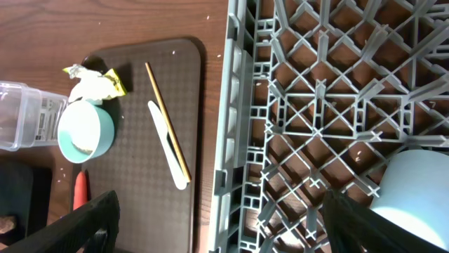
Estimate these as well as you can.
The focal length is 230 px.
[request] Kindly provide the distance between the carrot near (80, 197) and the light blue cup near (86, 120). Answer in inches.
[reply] Estimated: 6.3 inches.
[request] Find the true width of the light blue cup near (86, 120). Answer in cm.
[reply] Roughly 11.6 centimetres.
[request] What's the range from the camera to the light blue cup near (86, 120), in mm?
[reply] Approximately 456 millimetres.
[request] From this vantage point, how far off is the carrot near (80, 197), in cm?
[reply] I'd estimate 46.7 centimetres.
